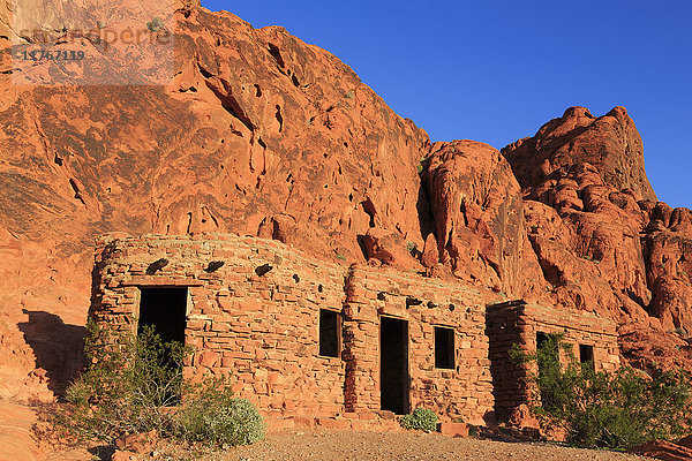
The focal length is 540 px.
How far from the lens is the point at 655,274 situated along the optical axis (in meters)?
46.1

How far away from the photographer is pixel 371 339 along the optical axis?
15820 mm

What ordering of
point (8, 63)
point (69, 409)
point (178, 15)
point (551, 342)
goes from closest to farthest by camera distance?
point (69, 409)
point (551, 342)
point (8, 63)
point (178, 15)

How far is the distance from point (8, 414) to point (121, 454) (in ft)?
11.4

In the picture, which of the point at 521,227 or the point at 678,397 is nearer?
the point at 678,397

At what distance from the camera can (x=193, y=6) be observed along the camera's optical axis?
1203 inches

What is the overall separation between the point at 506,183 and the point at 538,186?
60.4ft

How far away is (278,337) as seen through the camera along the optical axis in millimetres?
13773

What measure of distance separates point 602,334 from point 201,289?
15.0 meters

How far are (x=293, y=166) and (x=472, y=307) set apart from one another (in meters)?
15.4

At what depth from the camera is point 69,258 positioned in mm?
21469

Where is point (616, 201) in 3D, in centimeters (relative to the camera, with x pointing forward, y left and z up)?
(5072, -2528, 275)

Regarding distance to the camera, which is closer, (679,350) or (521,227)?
(679,350)

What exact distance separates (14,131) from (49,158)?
1656mm

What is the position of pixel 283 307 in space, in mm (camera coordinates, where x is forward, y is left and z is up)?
(14055, 1628, -1987)

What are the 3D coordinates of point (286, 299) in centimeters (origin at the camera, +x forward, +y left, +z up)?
(1419, 155, -179)

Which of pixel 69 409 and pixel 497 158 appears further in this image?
pixel 497 158

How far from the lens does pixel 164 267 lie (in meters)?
13.3

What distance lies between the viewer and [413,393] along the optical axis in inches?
634

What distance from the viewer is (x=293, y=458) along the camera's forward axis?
956 cm

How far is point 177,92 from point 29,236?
10.3 m

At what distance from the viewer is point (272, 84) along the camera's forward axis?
31891 mm

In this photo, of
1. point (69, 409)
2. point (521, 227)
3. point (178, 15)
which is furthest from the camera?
point (521, 227)
